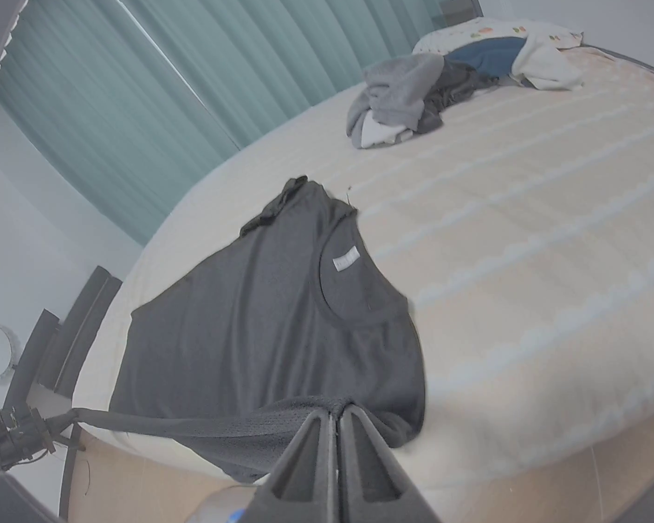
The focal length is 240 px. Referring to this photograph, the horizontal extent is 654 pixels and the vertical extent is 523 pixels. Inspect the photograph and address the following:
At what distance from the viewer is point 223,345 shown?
0.293 metres

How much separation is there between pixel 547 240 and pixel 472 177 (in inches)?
5.22

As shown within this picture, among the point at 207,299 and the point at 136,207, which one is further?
the point at 136,207

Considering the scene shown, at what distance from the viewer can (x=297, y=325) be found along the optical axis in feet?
0.827

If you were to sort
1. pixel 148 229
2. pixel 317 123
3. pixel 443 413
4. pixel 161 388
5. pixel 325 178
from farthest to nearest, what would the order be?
pixel 148 229
pixel 317 123
pixel 325 178
pixel 161 388
pixel 443 413

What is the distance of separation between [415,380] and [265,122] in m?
1.753

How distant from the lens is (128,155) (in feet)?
5.061

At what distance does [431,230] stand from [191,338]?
1.236ft

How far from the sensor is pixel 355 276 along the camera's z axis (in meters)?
0.255

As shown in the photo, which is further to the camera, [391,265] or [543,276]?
[391,265]

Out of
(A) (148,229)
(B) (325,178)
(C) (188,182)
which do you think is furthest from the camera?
(A) (148,229)

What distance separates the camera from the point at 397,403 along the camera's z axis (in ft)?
0.486

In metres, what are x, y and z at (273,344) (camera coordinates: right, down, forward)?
(-0.059, 0.091, 0.252)

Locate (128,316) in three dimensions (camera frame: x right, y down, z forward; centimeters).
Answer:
(-61.5, 15.5, 59.6)

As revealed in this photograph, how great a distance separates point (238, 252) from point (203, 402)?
0.263 metres

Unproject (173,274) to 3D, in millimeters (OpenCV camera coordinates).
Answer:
(-404, 28, 565)

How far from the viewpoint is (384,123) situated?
1.310 feet

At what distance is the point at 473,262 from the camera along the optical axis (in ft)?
0.649

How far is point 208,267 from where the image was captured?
1.502 feet

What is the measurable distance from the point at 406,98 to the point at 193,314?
52.3 centimetres

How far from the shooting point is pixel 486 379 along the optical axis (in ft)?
0.441

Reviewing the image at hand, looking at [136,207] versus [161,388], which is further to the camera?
[136,207]

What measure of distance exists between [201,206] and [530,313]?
1014 mm
